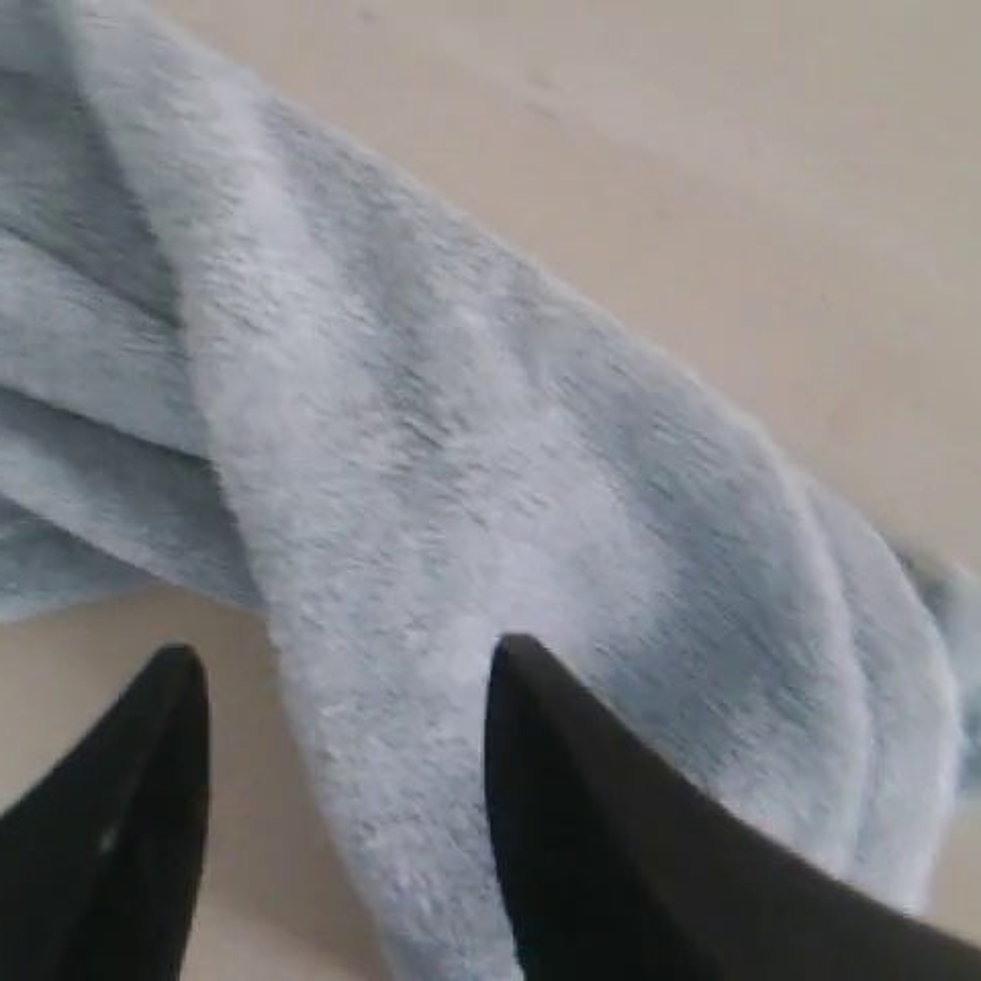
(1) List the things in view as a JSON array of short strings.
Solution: ["grey-blue fuzzy cloth", "black gripper fingers", "beige surface"]
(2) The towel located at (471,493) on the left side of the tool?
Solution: No.
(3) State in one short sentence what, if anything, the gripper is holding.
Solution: The gripper's fingers are open and nothing is gripped between them.
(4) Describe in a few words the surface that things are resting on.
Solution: A plain beige surface
